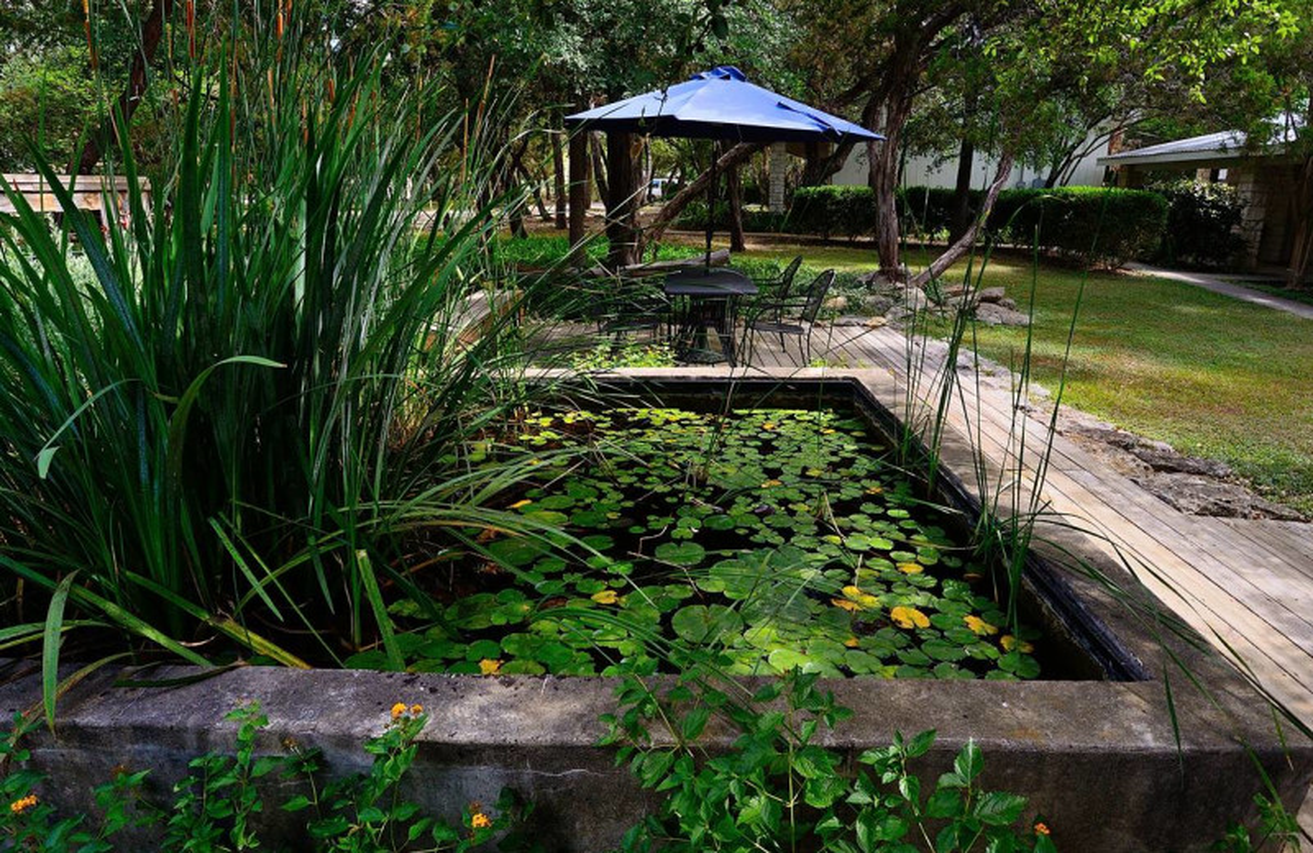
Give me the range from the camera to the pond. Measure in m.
3.9 m
